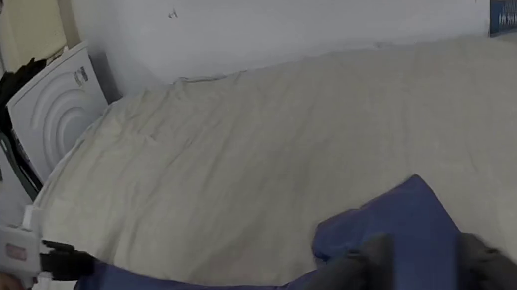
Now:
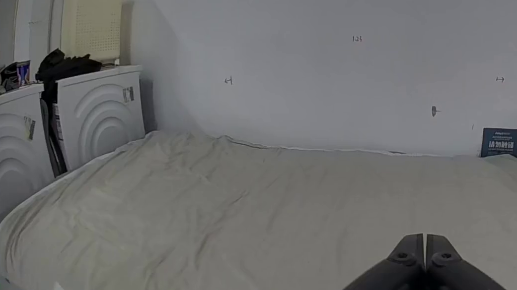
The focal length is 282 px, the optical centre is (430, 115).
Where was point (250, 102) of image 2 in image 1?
[200, 30]
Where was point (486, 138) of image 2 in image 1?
[495, 11]
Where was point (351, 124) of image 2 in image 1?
[320, 21]
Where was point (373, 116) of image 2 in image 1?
[345, 5]
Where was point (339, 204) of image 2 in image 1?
[301, 128]
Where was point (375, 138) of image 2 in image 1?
[353, 32]
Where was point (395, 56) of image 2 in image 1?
out of view
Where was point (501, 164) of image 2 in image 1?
out of view
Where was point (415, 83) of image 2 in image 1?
out of view
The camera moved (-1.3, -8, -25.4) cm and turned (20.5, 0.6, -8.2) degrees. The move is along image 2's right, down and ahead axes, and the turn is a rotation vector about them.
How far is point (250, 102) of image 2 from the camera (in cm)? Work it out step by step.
Same point in image 1: (200, 30)
Lens distortion: too large to triangulate
Depth by eye ≈ 112.7 cm
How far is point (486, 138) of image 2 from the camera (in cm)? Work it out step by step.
Same point in image 1: (495, 11)
Lens distortion: too large to triangulate
Depth by eye ≈ 121.5 cm
